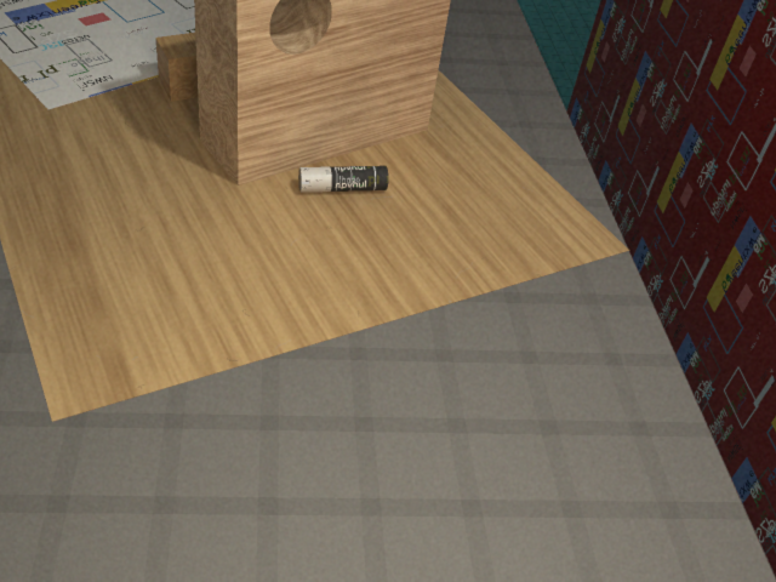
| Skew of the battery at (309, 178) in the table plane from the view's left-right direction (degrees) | 10 deg |
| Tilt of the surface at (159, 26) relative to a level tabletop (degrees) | 0 deg |
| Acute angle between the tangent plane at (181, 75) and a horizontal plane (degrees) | 90 deg |
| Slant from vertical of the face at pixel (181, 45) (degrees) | 90 deg |
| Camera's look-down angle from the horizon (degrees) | 43 deg |
